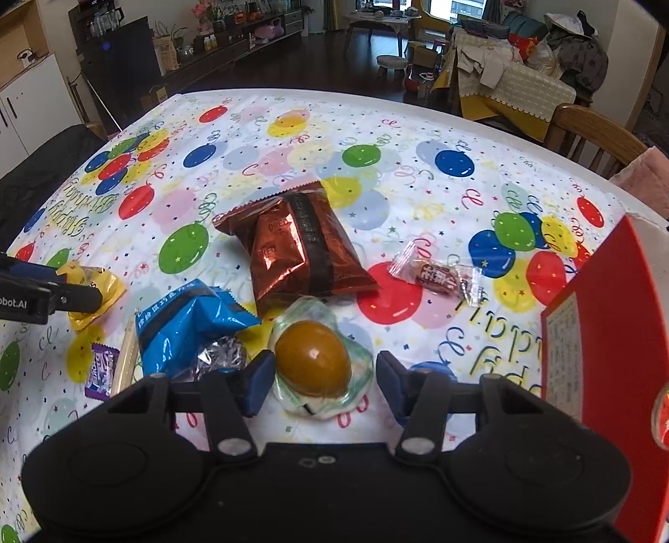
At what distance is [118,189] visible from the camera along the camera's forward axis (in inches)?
11.59

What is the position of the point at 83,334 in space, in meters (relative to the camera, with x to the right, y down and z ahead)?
(-0.198, 0.040, 0.194)

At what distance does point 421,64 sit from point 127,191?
284.1cm

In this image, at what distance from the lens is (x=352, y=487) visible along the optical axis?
0.047m

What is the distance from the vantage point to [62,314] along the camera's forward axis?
0.667 ft

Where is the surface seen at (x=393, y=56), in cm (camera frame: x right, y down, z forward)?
(57.9, -201.3, 216.4)

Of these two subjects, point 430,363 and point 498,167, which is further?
point 498,167

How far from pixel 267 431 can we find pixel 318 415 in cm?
3.3

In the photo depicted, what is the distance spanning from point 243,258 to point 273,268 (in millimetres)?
62

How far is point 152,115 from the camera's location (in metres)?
0.404

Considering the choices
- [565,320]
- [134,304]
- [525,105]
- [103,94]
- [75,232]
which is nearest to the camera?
[565,320]

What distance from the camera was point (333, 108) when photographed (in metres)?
0.363

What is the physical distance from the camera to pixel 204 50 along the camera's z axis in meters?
2.040

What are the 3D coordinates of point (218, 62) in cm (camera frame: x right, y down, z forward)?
(-99.3, -201.4, 216.2)

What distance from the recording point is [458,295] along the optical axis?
205 mm

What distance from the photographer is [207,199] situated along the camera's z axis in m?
0.269

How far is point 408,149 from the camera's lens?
0.305 m

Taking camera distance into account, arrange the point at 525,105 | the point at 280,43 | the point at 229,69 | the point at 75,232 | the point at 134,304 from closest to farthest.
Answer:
the point at 134,304 → the point at 75,232 → the point at 525,105 → the point at 229,69 → the point at 280,43

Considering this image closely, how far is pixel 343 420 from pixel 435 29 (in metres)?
4.614

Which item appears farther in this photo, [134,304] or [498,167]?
[498,167]

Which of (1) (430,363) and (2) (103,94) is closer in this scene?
(1) (430,363)

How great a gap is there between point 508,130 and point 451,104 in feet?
1.266

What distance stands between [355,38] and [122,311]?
4.224m
